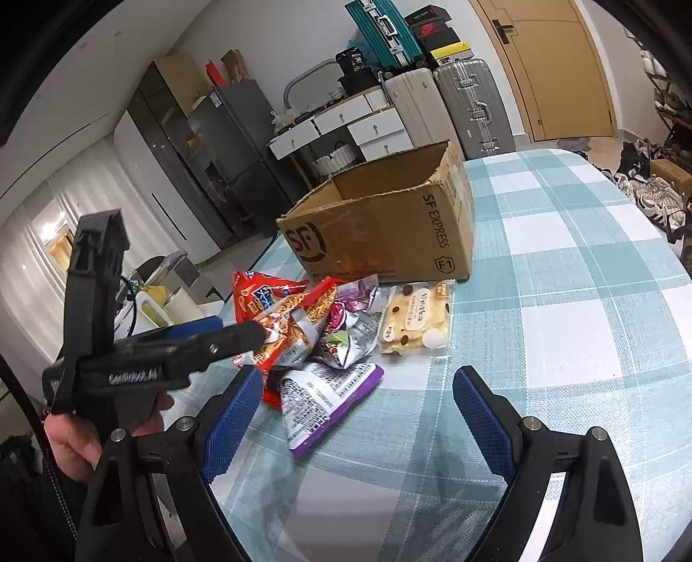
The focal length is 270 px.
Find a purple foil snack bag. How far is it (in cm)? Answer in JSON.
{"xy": [318, 395], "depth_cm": 19.3}
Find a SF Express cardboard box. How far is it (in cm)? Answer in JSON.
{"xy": [395, 217], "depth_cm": 24.4}
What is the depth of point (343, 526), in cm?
14.4
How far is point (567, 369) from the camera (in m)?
0.152
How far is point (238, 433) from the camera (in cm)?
8.1
